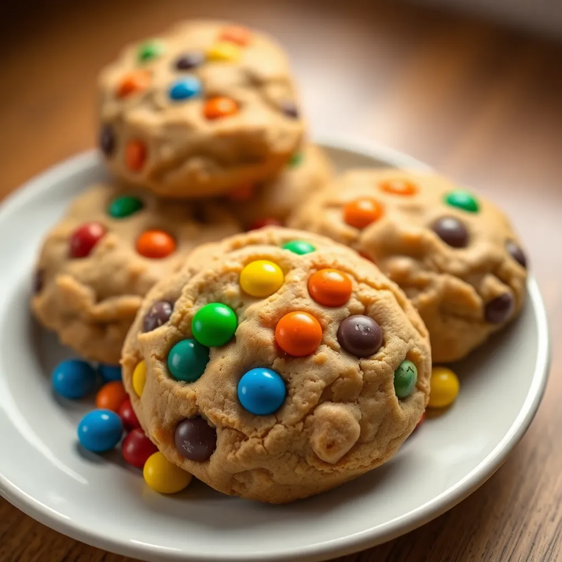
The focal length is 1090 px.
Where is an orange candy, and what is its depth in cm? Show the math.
Pixel: (298, 333)
Endpoints: (275, 327), (321, 340)
Size in the image = √((321 - 275)² + (340 - 327)²) = 48 px
Real size ≈ 1.2 cm
Distance from the camera = focal length × real size / size in the image = 1090 × 1.2 / 48 = 27.2 cm
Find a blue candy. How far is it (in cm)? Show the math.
Pixel: (261, 391)
Endpoints: (242, 376), (280, 406)
Size in the image = √((280 - 242)² + (406 - 376)²) = 48 px
Real size ≈ 1.3 cm
Distance from the camera = focal length × real size / size in the image = 1090 × 1.3 / 48 = 29.5 cm
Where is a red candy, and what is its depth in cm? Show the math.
Pixel: (137, 448)
Endpoints: (137, 467), (138, 427)
Size in the image = √((138 - 137)² + (467 - 427)²) = 40 px
Real size ≈ 1.2 cm
Distance from the camera = focal length × real size / size in the image = 1090 × 1.2 / 40 = 32.7 cm
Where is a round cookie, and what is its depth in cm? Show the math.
Pixel: (279, 366)
Endpoints: (123, 371), (429, 361)
Size in the image = √((429 - 123)² + (371 - 361)²) = 306 px
Real size ≈ 8.1 cm
Distance from the camera = focal length × real size / size in the image = 1090 × 8.1 / 306 = 28.9 cm
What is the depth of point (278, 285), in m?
0.294
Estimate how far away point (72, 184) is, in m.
0.393
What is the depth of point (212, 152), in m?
0.344
